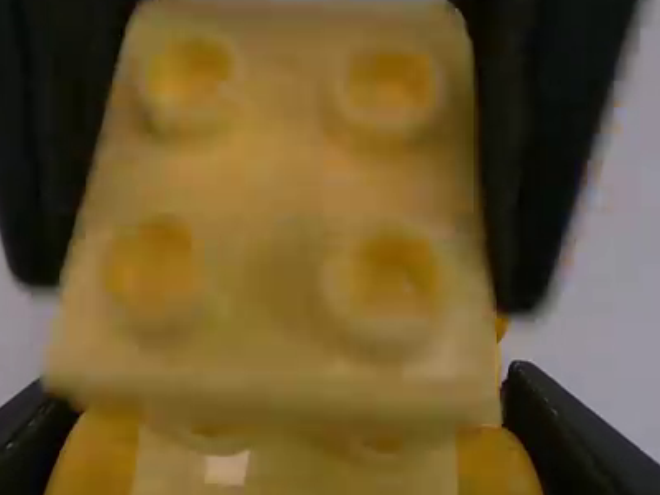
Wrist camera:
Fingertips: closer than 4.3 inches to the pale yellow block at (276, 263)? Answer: yes
